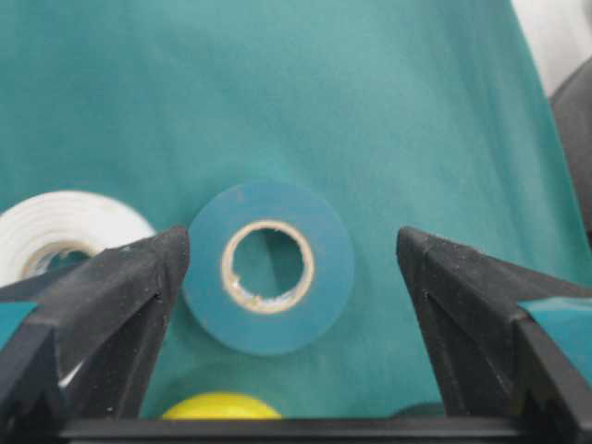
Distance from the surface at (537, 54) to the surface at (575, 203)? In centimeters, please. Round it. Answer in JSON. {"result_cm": 7}
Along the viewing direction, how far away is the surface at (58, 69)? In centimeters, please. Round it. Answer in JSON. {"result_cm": 26}
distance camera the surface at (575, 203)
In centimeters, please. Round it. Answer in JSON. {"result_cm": 26}
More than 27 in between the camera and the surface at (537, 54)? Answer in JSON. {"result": false}
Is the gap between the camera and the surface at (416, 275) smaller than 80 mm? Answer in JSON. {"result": false}
